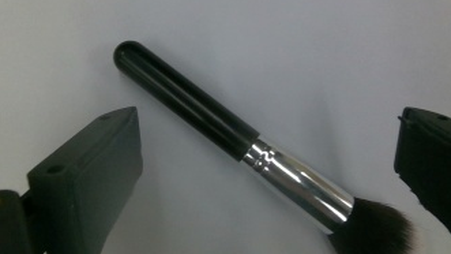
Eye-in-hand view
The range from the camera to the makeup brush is 124 mm.
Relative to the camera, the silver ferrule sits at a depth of 129 mm.
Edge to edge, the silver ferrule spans 17 mm.
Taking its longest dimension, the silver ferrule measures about 51 mm.
